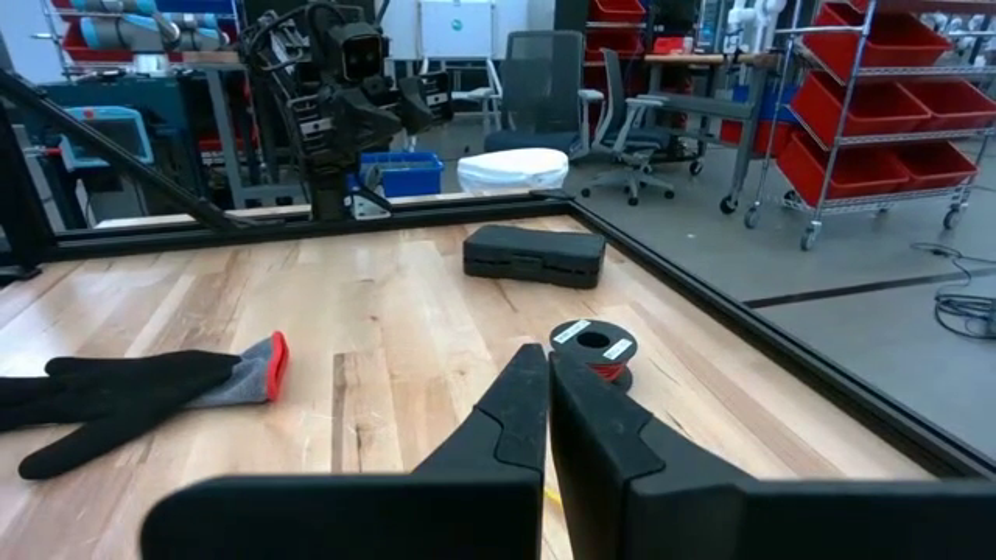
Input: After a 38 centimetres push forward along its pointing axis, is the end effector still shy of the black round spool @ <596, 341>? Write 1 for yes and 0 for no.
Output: 0
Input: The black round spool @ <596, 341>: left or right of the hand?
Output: Right.
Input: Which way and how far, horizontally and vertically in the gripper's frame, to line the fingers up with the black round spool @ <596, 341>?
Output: Right 6.5 centimetres; down 13.0 centimetres.
